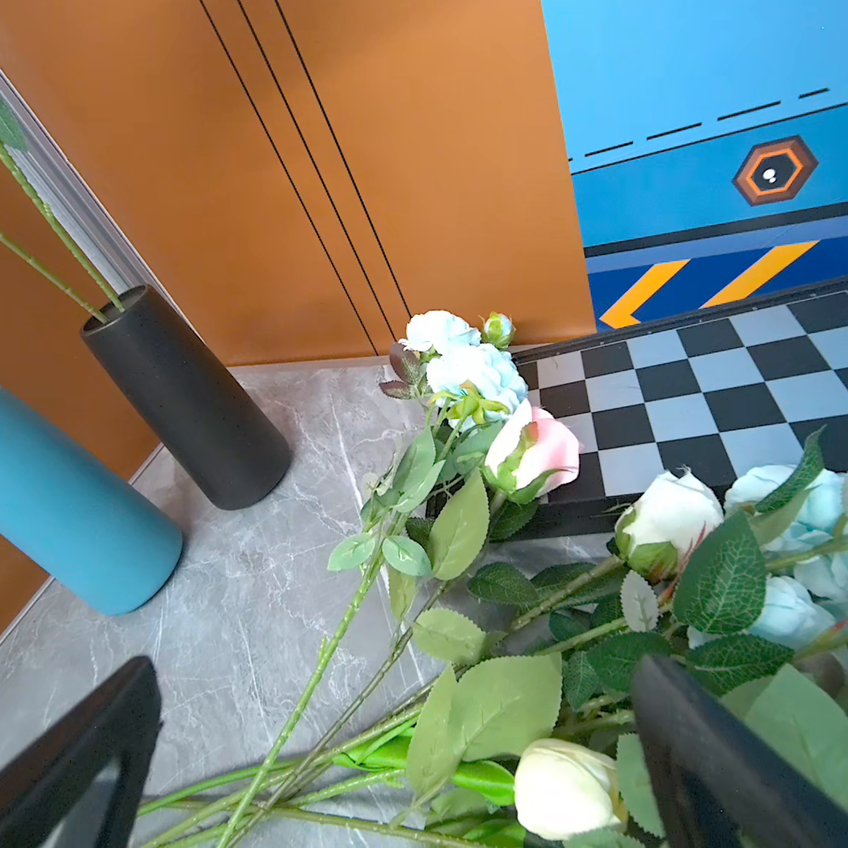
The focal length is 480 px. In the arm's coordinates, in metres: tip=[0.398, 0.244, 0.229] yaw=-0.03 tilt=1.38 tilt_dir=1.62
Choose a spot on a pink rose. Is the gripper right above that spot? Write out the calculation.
Pink rose: at (535, 447)
Where the gripper would land: below the picture
Gap right in the picture ≈ 0.036 m
Gap up in the picture ≈ 0.178 m
Picture right, in the arm's axes = (cos(yaw), sin(yaw)) = (cos(-0.03), sin(-0.03)) = (1.000, -0.030)
Picture up, in the arm's axes = (-sin(yaw), cos(yaw)) = (0.030, 1.000)
Move = gap right × picture right + gap up × picture up = 0.036 × (1.000, -0.030) + 0.178 × (0.030, 1.000) = (0.041, 0.177) m
Target = tip + move = (0.398, 0.244) + (0.041, 0.177) = (0.439, 0.421) m
Distance to move = √(0.041² + 0.177²) = 0.182 m
Lined up (within 0.02 m)? 0.182 ≥ 0.02, so no
